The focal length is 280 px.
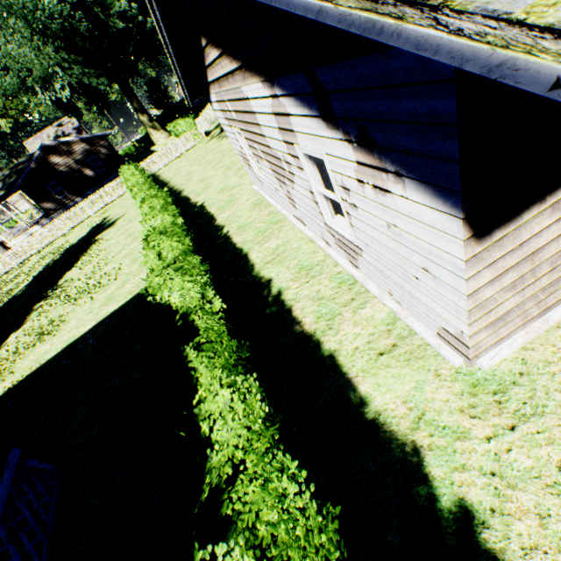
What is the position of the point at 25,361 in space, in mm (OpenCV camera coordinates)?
(-8936, 2845, 9844)

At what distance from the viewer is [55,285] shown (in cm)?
1494

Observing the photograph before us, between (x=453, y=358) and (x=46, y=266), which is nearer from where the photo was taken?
(x=453, y=358)

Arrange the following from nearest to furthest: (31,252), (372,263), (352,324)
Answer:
(372,263) < (352,324) < (31,252)

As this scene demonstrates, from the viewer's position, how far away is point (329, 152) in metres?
3.52

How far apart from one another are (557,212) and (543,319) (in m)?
1.64

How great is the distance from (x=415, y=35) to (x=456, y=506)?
12.7 feet

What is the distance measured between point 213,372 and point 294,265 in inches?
162

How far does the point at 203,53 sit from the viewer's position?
6344 mm

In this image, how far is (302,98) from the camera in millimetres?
3316

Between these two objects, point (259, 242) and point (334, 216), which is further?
point (259, 242)

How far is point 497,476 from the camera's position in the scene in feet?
9.34

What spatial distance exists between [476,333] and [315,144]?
3.04m

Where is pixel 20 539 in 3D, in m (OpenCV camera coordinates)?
(-4.48, 4.46, 4.83)

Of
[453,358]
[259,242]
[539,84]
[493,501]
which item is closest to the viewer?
[539,84]

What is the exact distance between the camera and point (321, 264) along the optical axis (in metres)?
6.41

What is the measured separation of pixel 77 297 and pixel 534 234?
14642mm

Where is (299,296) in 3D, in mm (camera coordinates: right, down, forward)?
(402, 346, 5984)

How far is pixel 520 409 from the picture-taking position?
312cm

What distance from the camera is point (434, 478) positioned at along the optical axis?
304cm

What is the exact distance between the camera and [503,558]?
8.13ft

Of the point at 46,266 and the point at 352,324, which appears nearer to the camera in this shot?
the point at 352,324

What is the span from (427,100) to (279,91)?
2639mm
